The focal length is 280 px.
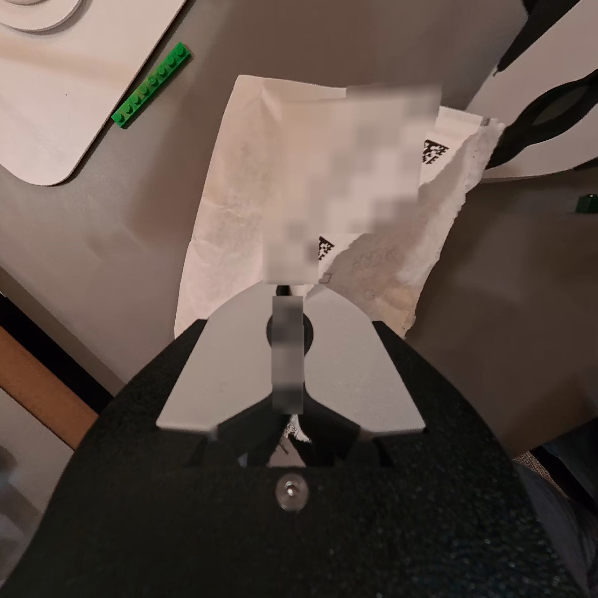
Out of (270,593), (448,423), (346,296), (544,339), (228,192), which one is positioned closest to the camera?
(270,593)

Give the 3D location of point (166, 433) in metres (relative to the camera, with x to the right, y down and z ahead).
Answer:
(-0.030, 0.030, 0.062)

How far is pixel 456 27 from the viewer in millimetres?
170

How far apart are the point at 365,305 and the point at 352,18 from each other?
0.564 feet

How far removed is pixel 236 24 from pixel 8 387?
277mm

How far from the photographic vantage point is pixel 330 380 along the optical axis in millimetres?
76

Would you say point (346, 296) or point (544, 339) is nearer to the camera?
point (346, 296)

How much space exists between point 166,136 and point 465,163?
17.9 cm

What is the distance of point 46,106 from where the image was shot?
0.572 feet

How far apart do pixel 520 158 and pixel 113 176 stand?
250 mm

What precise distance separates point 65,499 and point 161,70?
218mm

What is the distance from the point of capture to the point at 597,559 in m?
0.18

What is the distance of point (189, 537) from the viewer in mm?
44

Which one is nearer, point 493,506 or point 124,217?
point 493,506

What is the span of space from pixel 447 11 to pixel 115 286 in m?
0.28

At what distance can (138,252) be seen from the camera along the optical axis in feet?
0.68

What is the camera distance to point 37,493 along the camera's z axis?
208 millimetres

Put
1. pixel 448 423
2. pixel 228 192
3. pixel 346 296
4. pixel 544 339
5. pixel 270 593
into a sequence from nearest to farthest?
pixel 270 593 < pixel 448 423 < pixel 346 296 < pixel 228 192 < pixel 544 339

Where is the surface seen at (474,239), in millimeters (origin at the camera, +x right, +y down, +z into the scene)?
(126, -43, 208)

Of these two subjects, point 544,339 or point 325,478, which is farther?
point 544,339

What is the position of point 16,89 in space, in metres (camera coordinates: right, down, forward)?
(-0.180, -0.134, 0.171)

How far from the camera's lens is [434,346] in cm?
23.2

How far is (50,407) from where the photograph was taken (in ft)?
0.65
